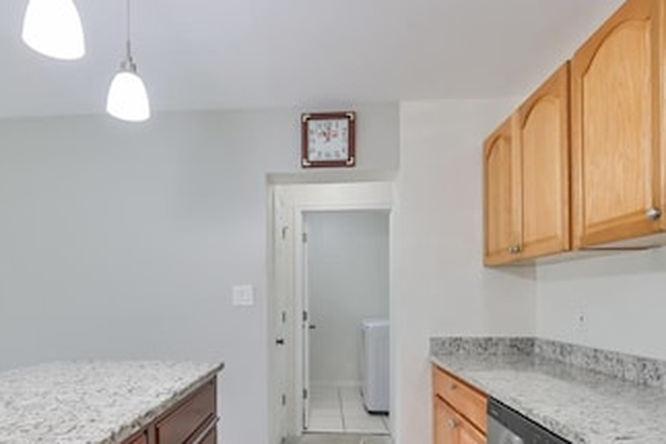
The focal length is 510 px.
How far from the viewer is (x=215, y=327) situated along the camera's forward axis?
3024 millimetres

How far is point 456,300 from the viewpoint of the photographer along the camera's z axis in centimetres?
313

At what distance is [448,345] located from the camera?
121 inches

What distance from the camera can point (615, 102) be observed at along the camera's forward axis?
1872 millimetres

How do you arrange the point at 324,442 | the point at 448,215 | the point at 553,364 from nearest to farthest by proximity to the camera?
1. the point at 553,364
2. the point at 448,215
3. the point at 324,442

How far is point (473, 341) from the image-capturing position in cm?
308

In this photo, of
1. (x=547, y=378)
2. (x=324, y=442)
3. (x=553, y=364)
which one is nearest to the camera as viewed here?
(x=547, y=378)

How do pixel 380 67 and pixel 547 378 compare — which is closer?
pixel 547 378

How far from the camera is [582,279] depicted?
2678mm

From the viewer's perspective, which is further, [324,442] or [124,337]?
[324,442]

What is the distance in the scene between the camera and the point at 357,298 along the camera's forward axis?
6.26 meters

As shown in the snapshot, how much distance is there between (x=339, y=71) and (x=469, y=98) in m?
0.90

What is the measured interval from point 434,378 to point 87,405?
88.4 inches

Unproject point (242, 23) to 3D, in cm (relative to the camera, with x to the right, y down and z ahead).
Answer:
(-41, -82, 219)

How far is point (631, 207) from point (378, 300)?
4.65 meters

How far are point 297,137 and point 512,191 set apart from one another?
4.06 feet

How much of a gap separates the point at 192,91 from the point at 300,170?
30.9 inches

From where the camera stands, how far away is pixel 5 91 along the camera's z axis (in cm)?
268

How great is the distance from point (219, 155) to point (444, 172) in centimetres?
136

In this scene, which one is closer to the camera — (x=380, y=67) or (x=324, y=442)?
(x=380, y=67)

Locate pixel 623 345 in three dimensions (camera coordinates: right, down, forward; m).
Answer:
(1.16, 0.53, 2.29)

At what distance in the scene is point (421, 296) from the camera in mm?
3117

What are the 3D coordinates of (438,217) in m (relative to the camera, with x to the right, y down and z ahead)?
(0.58, 0.00, 3.18)
